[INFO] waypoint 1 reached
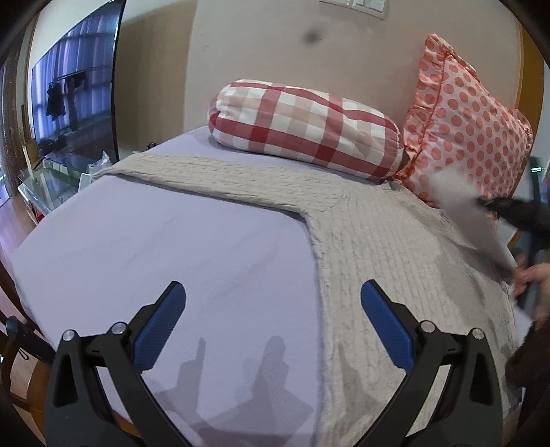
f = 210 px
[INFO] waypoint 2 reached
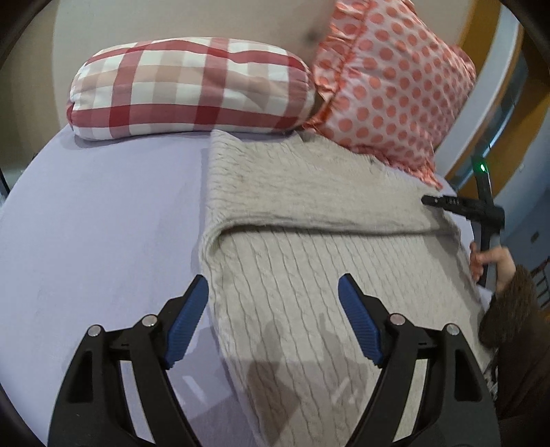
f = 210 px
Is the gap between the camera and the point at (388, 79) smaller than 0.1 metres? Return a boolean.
False
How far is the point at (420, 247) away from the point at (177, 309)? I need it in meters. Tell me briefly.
Just about 0.320 metres.
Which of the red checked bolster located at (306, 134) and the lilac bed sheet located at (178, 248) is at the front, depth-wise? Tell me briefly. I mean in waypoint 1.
Going with the lilac bed sheet.
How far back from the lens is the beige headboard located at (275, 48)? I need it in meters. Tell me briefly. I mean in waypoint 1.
Depth: 0.399 metres.
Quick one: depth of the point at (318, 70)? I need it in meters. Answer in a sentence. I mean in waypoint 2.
Its depth is about 0.300 metres.
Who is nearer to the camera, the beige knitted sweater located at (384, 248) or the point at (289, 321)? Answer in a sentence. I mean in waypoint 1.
The point at (289, 321) is closest.
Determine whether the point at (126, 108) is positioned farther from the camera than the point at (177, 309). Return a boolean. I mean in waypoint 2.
True
